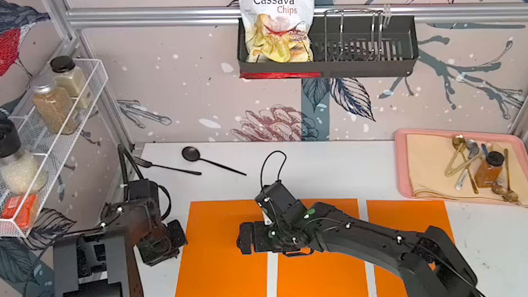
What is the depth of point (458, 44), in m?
1.069
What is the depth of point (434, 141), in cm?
121.6
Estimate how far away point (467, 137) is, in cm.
121.6
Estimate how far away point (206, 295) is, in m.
0.925
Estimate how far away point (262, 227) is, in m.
0.868
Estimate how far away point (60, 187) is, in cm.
96.3
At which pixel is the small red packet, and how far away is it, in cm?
(18, 208), 64.4 cm
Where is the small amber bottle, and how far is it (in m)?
(488, 173), 1.068 m
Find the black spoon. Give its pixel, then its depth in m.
(190, 153), 1.186 m
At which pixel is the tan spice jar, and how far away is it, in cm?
(68, 75), 81.5 cm
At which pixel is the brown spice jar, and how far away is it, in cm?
(52, 104), 76.1 cm
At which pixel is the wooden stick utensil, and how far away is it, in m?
(508, 187), 1.105 m
